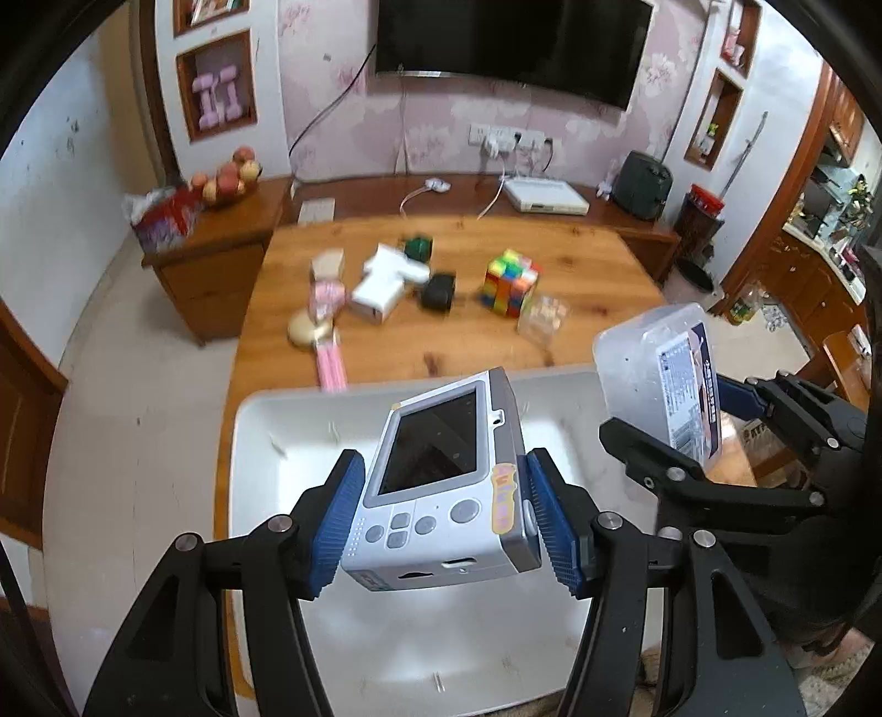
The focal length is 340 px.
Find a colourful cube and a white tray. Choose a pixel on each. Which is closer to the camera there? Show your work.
Colourful cube: at (512, 277), depth ≈ 38.1 cm
White tray: at (488, 646), depth ≈ 21.0 cm
Depths: 21.0 < 38.1
Closer to the camera: white tray
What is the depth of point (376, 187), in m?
1.16
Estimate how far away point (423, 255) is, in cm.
43.8
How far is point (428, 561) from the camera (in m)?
0.08
